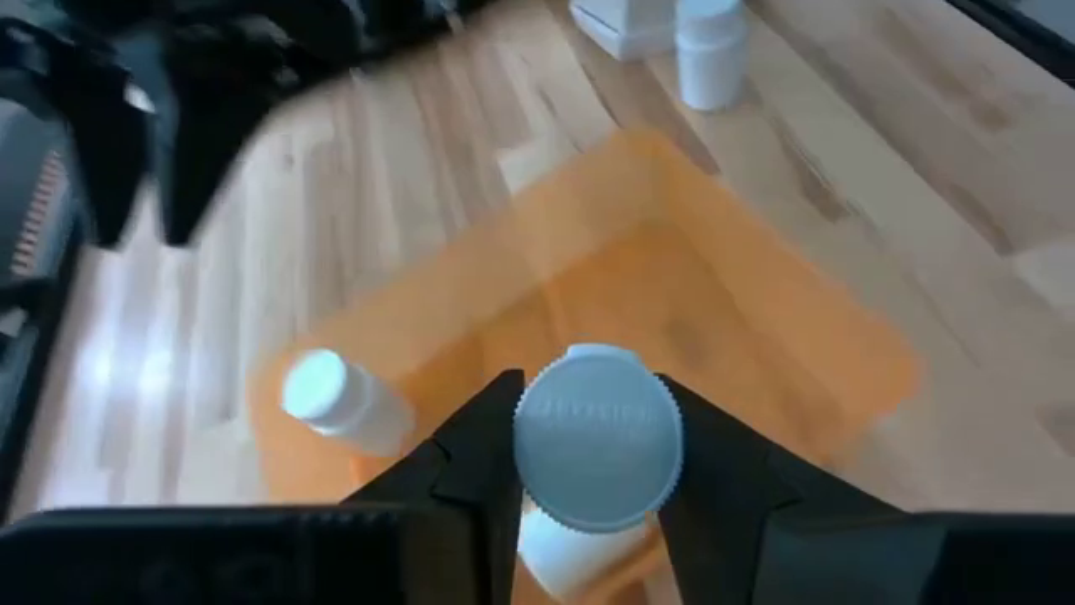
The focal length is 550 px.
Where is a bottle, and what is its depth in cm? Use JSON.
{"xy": [711, 32], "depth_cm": 32.3}
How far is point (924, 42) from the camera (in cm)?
35.0
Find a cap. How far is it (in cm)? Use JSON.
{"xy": [598, 422], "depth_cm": 8.3}
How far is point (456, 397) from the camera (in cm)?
32.1
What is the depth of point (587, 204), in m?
0.32
